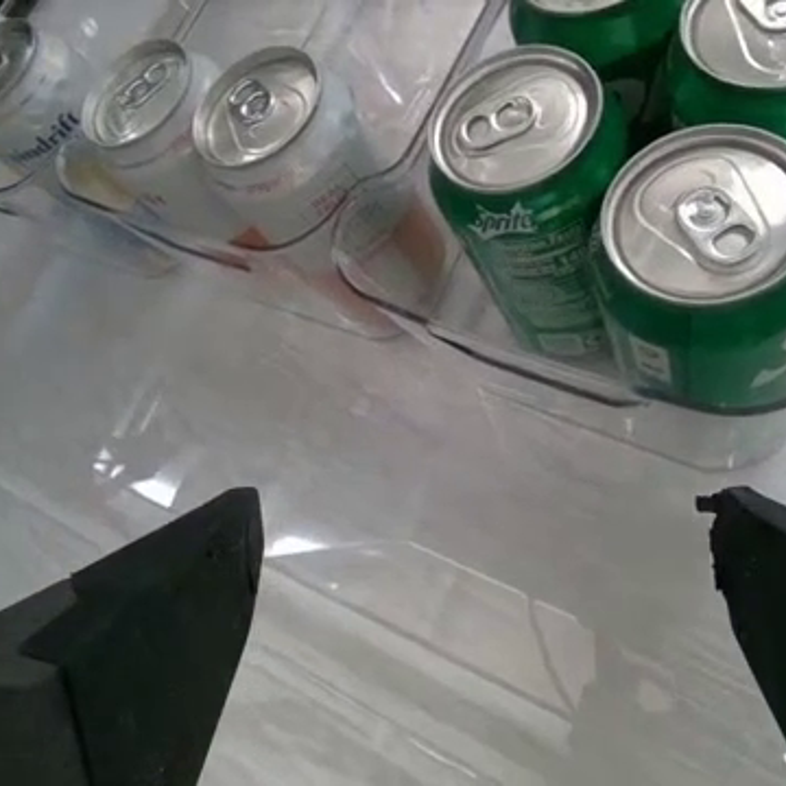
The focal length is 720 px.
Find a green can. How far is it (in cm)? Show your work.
Location: (715, 249)
Edge pixels: (715, 127), (715, 407)
Apparent size = 407 - 127 = 280 px
True size ≈ 7.8 cm
Distance = focal length × true size / apparent size = 720 × 7.8 / 280 = 20.1 cm
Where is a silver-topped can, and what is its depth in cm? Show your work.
Location: (143, 99)
Edge pixels: (138, 45), (178, 229)
Apparent size = √((178 - 138)² + (229 - 45)²) = 188 px
True size ≈ 8.2 cm
Distance = focal length × true size / apparent size = 720 × 8.2 / 188 = 31.4 cm
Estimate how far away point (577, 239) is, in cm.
22.8
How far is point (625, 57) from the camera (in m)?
0.224
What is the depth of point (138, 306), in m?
0.436
